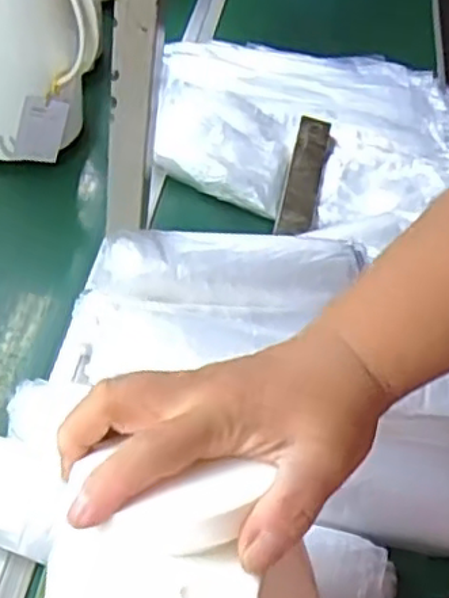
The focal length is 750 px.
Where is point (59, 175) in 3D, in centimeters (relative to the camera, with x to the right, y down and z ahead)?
(-19.6, -14.6, 88.6)

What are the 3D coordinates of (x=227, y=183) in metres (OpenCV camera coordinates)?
(0.002, -0.127, 0.834)

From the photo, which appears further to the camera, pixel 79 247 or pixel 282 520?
pixel 79 247

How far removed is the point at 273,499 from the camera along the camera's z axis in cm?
28.4

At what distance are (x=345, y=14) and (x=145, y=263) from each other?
1.002 meters

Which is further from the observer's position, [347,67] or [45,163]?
[347,67]

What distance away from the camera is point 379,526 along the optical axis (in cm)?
56.7

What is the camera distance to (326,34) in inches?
56.30

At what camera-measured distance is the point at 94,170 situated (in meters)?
0.904

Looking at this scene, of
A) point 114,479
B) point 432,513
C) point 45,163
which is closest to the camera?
point 114,479

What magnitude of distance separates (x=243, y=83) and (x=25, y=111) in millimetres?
335

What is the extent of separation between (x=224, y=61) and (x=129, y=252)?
0.521 metres

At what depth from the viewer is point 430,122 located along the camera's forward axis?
100.4 centimetres

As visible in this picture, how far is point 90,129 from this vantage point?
89.2 cm

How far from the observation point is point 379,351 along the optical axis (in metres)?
0.336

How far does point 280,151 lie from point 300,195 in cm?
8.5

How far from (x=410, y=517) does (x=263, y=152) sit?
0.460 meters

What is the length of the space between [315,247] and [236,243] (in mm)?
73

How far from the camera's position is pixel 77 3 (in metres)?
0.743

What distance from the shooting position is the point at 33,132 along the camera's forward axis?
2.667 feet

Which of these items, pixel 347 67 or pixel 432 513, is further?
pixel 347 67

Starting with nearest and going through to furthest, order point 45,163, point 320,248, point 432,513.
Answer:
point 432,513
point 320,248
point 45,163

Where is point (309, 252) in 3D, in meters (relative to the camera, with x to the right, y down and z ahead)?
(0.073, -0.039, 0.653)
